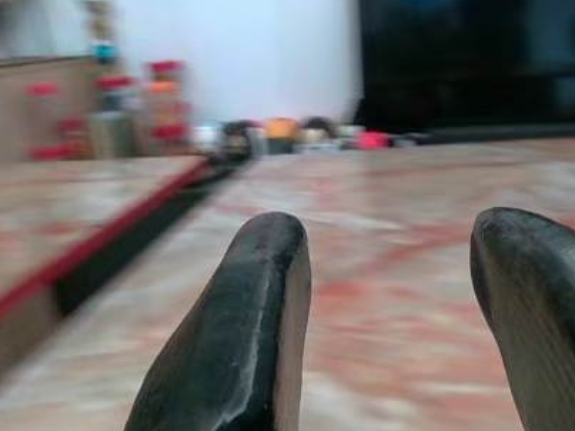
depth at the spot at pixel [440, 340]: 355 mm.
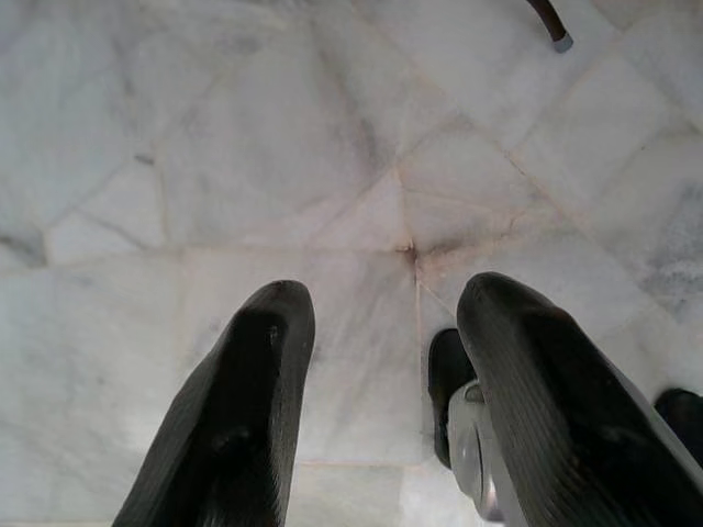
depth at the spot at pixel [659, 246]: 679 mm.
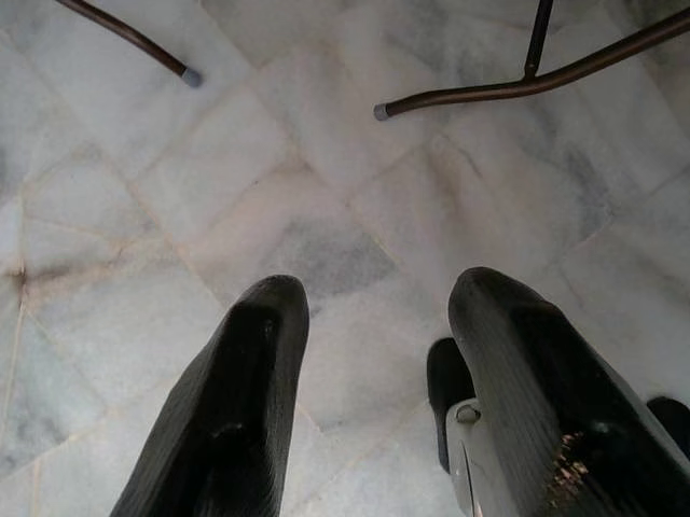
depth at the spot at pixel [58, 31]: 809 mm.
